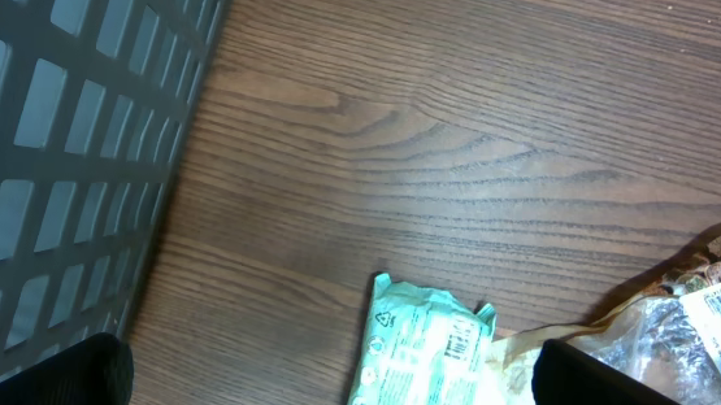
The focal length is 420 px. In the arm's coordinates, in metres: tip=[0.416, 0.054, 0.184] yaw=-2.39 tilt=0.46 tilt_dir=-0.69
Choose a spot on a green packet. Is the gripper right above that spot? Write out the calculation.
Green packet: at (426, 339)
Where the gripper would land: (342, 260)
Gap right in the image ≈ 0.053 m
Gap up in the image ≈ -0.044 m
Image right, in the arm's axes = (cos(yaw), sin(yaw)) = (cos(-2.39), sin(-2.39)) = (-0.731, -0.683)
Image up, in the arm's axes = (-sin(yaw), cos(yaw)) = (0.683, -0.731)
Move = gap right × image right + gap up × image up = 0.053 × (-0.731, -0.683) + (-0.044) × (0.683, -0.731) = (-0.069, -0.004) m
Goal = tip + move = (0.416, 0.054) + (-0.069, -0.004) = (0.347, 0.050) m
Length of the move = √((-0.069)² + (-0.004)²) = 0.069 m
Lined up (within 0.02 m)? 0.069 ≥ 0.02, so no
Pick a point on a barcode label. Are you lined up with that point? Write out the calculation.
Barcode label: at (719, 299)
Where the gripper would land: (342, 260)
Gap right in the image ≈ 0.212 m
Gap up in the image ≈ -0.013 m
Image right, in the arm's axes = (cos(yaw), sin(yaw)) = (cos(-2.39), sin(-2.39)) = (-0.731, -0.683)
Image up, in the arm's axes = (-sin(yaw), cos(yaw)) = (0.683, -0.731)
Move = gap right × image right + gap up × image up = 0.212 × (-0.731, -0.683) + (-0.013) × (0.683, -0.731) = (-0.164, -0.135) m
Goal = tip + move = (0.416, 0.054) + (-0.164, -0.135) = (0.252, -0.081) m
Length of the move = √((-0.164)² + (-0.135)²) = 0.212 m
Lined up (within 0.02 m)? 0.212 ≥ 0.02, so no
